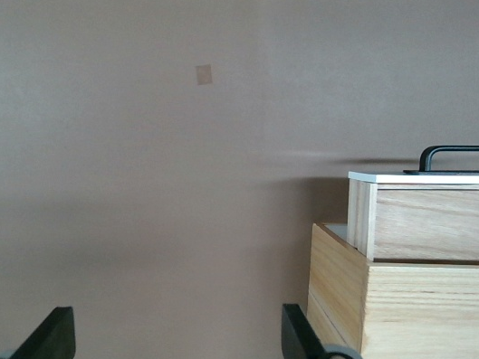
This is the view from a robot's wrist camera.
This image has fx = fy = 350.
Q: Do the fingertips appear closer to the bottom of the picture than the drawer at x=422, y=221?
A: Yes.
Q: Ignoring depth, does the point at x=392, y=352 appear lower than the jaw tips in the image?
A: Yes.
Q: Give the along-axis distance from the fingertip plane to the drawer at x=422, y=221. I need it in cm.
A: 25.0 centimeters.
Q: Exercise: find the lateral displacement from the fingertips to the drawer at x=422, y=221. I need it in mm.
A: About 272 millimeters right, I think.
